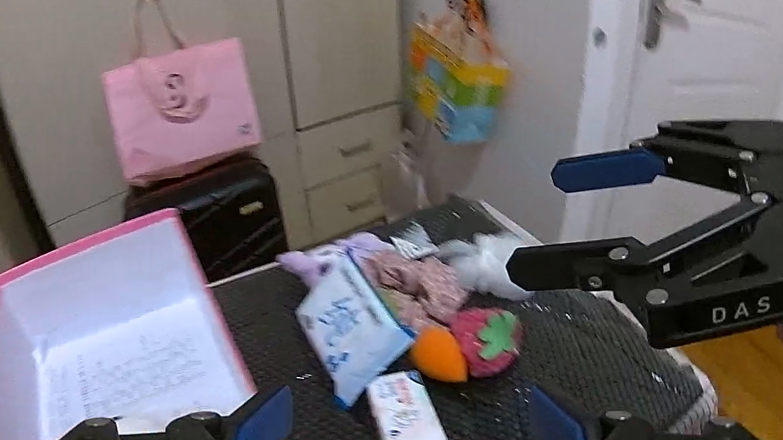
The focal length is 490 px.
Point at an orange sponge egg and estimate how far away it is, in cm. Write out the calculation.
Location: (437, 355)
Opposite edges: (423, 329), (450, 382)
Size in pixels = sqrt((450 - 423)^2 + (382 - 329)^2) = 59 px
Physical size ≈ 4.8 cm
Distance = focal length * physical size / size in pixels = 490 * 4.8 / 59 = 39.9 cm
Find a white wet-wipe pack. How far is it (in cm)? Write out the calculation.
Location: (412, 434)
Opposite edges: (378, 428), (435, 411)
Size in pixels = sqrt((435 - 378)^2 + (428 - 411)^2) = 59 px
Physical size ≈ 4.4 cm
Distance = focal length * physical size / size in pixels = 490 * 4.4 / 59 = 36.5 cm
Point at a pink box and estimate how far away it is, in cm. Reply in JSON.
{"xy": [112, 323], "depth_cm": 44.0}
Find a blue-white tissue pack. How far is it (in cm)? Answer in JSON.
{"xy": [354, 335], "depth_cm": 39.1}
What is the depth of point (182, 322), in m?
0.453
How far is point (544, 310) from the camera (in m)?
0.465
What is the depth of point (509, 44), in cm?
94.5
